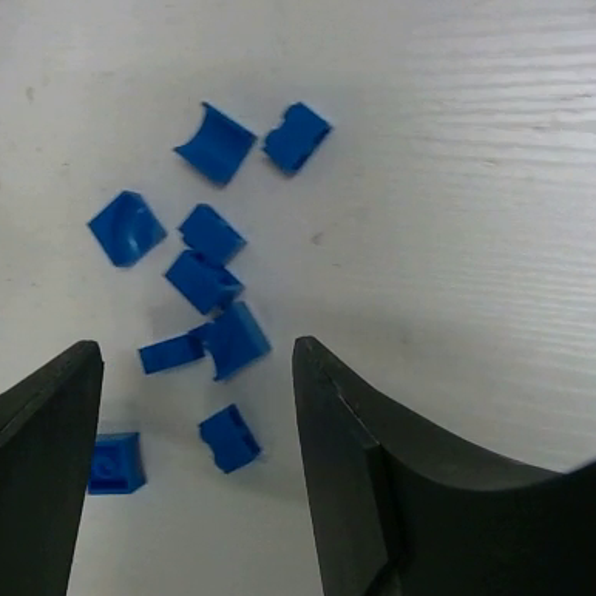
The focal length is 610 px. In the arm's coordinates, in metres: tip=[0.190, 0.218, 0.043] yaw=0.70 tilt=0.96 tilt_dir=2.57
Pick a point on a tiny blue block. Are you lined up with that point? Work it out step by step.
Tiny blue block: pixel (233, 445)
Spot straight below the gripper: (223, 345)
Error right in the picture ≈ 0.002 m
Error up in the picture ≈ -0.028 m
Picture right, in the arm's axes = (cos(yaw), sin(yaw)) = (cos(0.70), sin(0.70)) = (0.765, 0.644)
Picture up, in the arm's axes = (-sin(yaw), cos(yaw)) = (-0.644, 0.765)
Move = error right · picture right + error up · picture up = 0.002 · (0.765, 0.644) + (-0.028) · (-0.644, 0.765) = (0.020, -0.020) m
Target = tip + move = (0.190, 0.218) + (0.020, -0.020) = (0.210, 0.198) m
Distance to move = √(0.020² + (-0.020)²) = 0.028 m
Lined up (within 0.02 m)? 0.028 ≥ 0.02, so no
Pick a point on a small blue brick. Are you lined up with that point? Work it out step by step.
Small blue brick: pixel (116, 462)
Spot straight below the gripper: (223, 345)
Error right in the picture ≈ -0.035 m
Error up in the picture ≈ -0.035 m
Picture right, in the arm's axes = (cos(yaw), sin(yaw)) = (cos(0.70), sin(0.70)) = (0.765, 0.644)
Picture up, in the arm's axes = (-sin(yaw), cos(yaw)) = (-0.644, 0.765)
Move = error right · picture right + error up · picture up = -0.035 · (0.765, 0.644) + (-0.035) · (-0.644, 0.765) = (-0.004, -0.049) m
Target = tip + move = (0.190, 0.218) + (-0.004, -0.049) = (0.186, 0.169) m
Distance to move = √((-0.004)² + (-0.049)²) = 0.049 m
Lined up (within 0.02 m)? 0.049 ≥ 0.02, so no
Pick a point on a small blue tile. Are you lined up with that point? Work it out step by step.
Small blue tile: pixel (206, 230)
Spot straight below the gripper: (223, 345)
Error right in the picture ≈ -0.004 m
Error up in the picture ≈ 0.031 m
Picture right, in the arm's axes = (cos(yaw), sin(yaw)) = (cos(0.70), sin(0.70)) = (0.765, 0.644)
Picture up, in the arm's axes = (-sin(yaw), cos(yaw)) = (-0.644, 0.765)
Move = error right · picture right + error up · picture up = -0.004 · (0.765, 0.644) + 0.031 · (-0.644, 0.765) = (-0.023, 0.021) m
Target = tip + move = (0.190, 0.218) + (-0.023, 0.021) = (0.167, 0.239) m
Distance to move = √((-0.023)² + 0.021²) = 0.031 m
Lined up (within 0.02 m)? 0.031 ≥ 0.02, so no
